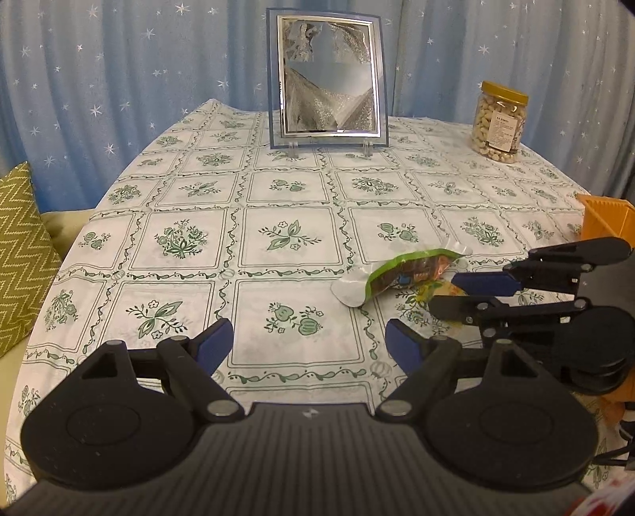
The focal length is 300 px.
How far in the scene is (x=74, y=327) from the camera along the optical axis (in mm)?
172

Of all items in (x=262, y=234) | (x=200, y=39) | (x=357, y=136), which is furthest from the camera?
(x=200, y=39)

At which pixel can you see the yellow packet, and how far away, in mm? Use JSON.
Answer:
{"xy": [431, 289], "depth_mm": 210}

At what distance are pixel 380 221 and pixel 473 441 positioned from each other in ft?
0.822

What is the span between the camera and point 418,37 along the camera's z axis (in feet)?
1.713

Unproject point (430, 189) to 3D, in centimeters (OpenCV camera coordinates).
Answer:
(14.8, -7.6, 33.7)

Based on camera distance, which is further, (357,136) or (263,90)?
(263,90)

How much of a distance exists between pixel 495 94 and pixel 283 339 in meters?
0.519

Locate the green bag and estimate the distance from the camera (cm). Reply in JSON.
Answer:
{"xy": [401, 274], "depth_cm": 20.1}

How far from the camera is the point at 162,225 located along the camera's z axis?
26.7 centimetres

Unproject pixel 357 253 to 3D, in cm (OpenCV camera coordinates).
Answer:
(4.0, 0.2, 24.7)

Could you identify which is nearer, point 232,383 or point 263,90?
point 232,383

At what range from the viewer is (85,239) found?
24.9 cm

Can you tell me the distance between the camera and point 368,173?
357 millimetres

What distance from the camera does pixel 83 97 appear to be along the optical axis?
50.0 cm

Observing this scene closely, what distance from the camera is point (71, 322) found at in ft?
0.572

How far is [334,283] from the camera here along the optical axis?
0.725 ft

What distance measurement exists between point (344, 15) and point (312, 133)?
0.659ft

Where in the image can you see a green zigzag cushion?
(20,254)

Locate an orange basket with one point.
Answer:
(603, 218)

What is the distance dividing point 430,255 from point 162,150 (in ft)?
1.362
